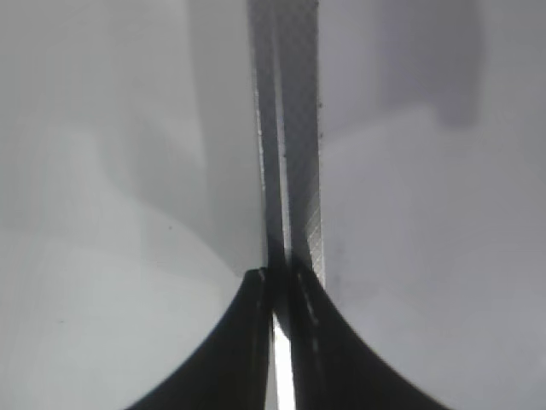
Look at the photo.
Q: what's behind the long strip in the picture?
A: the strip is in front of a plain, pale grey surface.
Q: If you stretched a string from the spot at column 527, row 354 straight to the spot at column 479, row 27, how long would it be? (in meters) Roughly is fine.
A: That's roughly 0.10m.
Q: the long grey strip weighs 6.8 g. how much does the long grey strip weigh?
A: 6.8 g
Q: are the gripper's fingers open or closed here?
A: the fingertips look closed, or very nearly so.
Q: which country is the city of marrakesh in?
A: morocco
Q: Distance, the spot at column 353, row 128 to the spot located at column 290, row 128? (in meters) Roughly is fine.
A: 0.02m
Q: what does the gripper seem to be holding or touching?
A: a long, thin grey strip
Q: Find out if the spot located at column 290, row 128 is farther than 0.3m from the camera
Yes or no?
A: no
